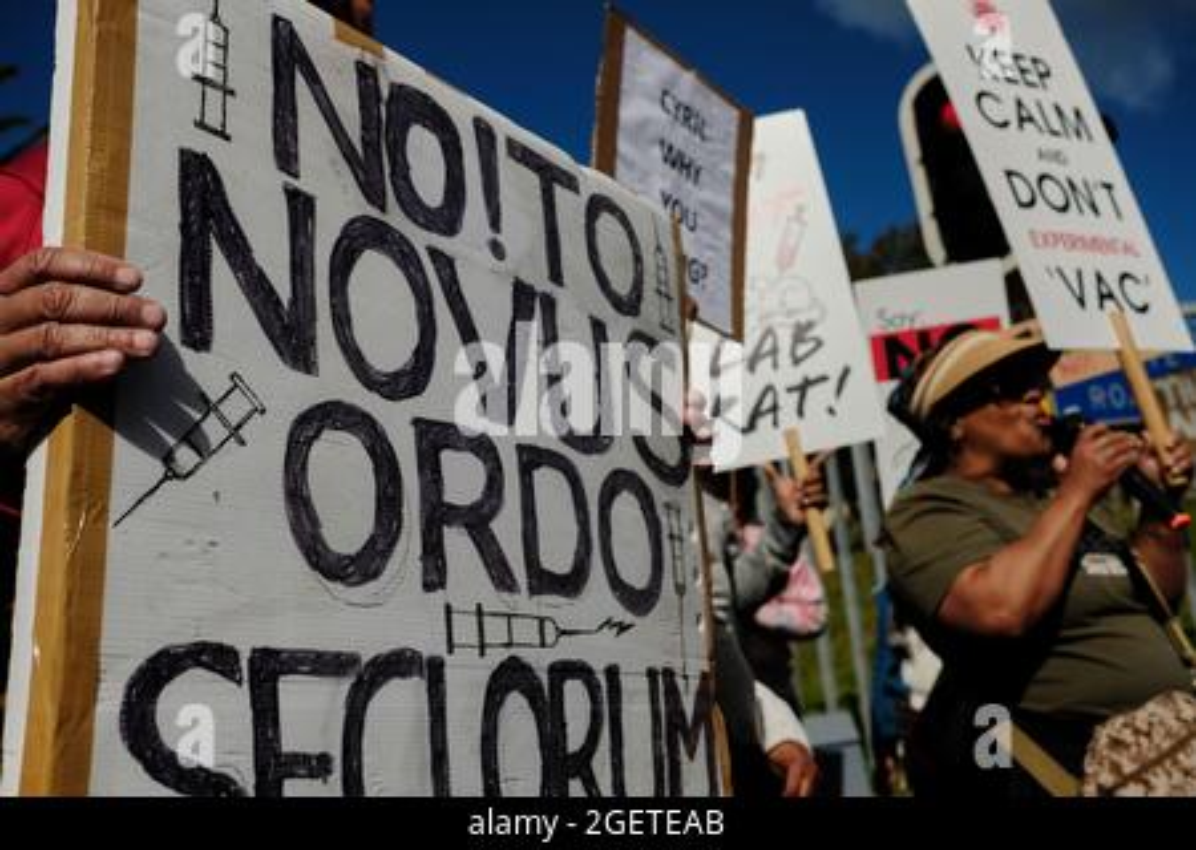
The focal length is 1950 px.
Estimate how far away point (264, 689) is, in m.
1.97
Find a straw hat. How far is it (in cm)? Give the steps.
Location: (976, 362)
Edge pixels: (910, 399), (1040, 333)
Size in the image = √((1040 − 910)² + (399 − 333)²) = 146 px
Actual size ≈ 23.0 cm
Depth = focal length × actual size / size in the image = 1950 × 23.0 / 146 = 307.2 cm
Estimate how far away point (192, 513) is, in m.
1.94
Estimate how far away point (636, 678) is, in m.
2.36
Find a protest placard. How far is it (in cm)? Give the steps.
Location: (793, 314)
Edge pixels: (785, 455), (790, 112)
Size in the image = √((790 − 785)² + (455 − 112)²) = 343 px
Actual size ≈ 68.4 cm
Depth = focal length × actual size / size in the image = 1950 × 68.4 / 343 = 388.9 cm
